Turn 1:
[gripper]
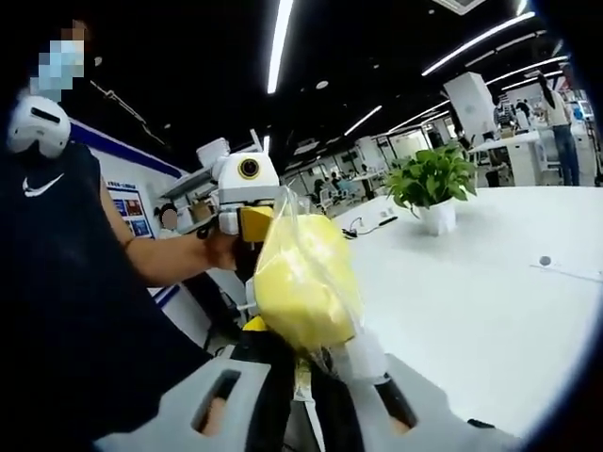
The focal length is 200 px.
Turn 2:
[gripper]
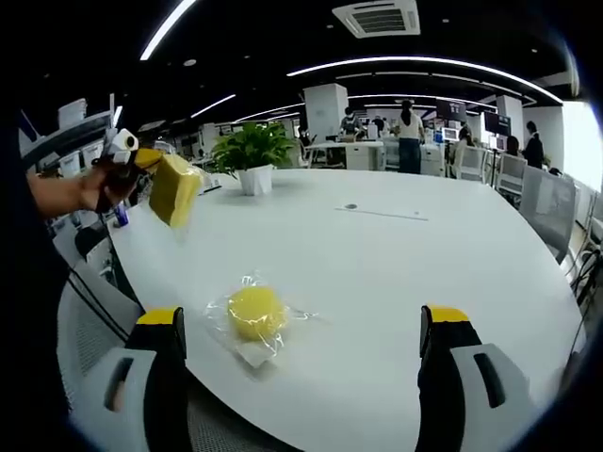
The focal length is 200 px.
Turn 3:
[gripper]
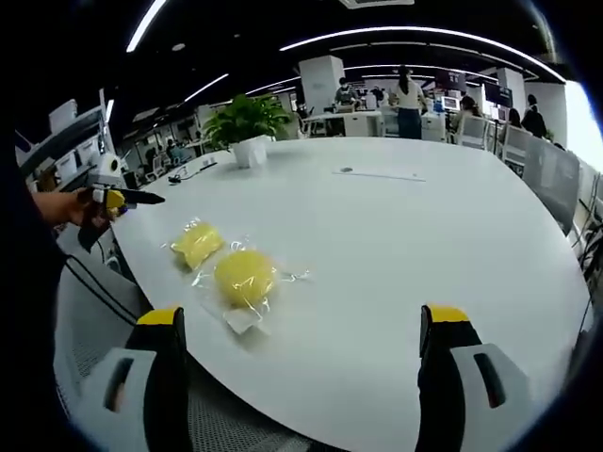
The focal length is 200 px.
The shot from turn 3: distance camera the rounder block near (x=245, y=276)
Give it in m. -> 0.24
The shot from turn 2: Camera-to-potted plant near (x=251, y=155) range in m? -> 0.77
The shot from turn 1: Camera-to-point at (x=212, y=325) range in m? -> 2.14
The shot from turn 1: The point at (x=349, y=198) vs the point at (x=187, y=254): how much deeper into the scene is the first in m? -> 5.44
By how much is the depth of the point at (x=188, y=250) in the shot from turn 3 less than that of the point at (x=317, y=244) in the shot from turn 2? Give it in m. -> 0.14
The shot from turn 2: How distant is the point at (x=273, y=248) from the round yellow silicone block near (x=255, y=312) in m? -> 0.23
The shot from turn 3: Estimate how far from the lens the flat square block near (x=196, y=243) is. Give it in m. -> 0.33
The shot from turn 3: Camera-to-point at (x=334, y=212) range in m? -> 0.41
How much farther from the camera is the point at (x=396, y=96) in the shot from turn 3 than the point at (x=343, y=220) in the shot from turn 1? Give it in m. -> 0.58
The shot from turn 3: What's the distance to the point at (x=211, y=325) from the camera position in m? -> 0.22
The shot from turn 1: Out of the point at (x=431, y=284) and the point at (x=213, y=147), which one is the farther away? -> point at (x=213, y=147)
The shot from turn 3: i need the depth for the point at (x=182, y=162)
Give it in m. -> 4.87
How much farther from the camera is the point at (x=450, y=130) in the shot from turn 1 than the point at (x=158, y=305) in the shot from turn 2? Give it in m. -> 3.73
